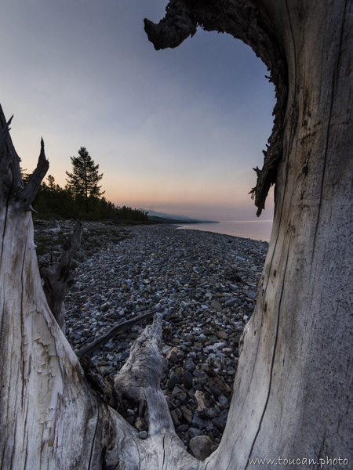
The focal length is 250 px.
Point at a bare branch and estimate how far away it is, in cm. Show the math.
Position in the image: (34, 179)
Opposite edges: (24, 207), (42, 139)
Span in the image = √((42 - 24)² + (207 - 139)²) = 70 px
Real span ≈ 22.0 cm
Depth = focal length × real span / span in the image = 250 × 22.0 / 70 = 78.6 cm
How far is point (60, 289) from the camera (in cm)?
109.1
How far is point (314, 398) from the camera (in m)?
0.62
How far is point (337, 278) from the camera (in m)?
0.62
